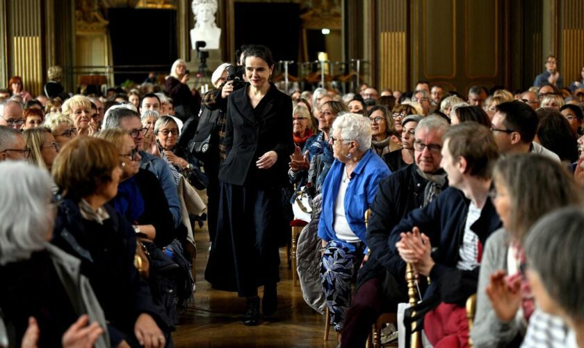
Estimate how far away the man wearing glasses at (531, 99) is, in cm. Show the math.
Edge pixels: (521, 94), (539, 106)
True size ≈ 23.8 cm
Size in the image = sqrt((539 - 521)^2 + (106 - 94)^2) = 22 px
Focal length ≈ 940 px
Depth = focal length * true size / size in the image = 940 * 23.8 / 22 = 1016.9 cm
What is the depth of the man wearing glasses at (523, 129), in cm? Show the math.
Edge pixels: (496, 105), (560, 162)
True size ≈ 41.4 cm
Size in the image = sqrt((560 - 496)^2 + (162 - 105)^2) = 86 px
Depth = focal length * true size / size in the image = 940 * 41.4 / 86 = 452.5 cm
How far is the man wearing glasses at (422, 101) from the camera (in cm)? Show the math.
Edge pixels: (414, 91), (429, 113)
True size ≈ 32.1 cm
Size in the image = sqrt((429 - 414)^2 + (113 - 91)^2) = 27 px
Depth = focal length * true size / size in the image = 940 * 32.1 / 27 = 1117.6 cm
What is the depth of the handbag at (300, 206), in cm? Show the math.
Edge pixels: (304, 186), (305, 222)
True size ≈ 25.2 cm
Size in the image = sqrt((305 - 304)^2 + (222 - 186)^2) = 36 px
Depth = focal length * true size / size in the image = 940 * 25.2 / 36 = 658.0 cm
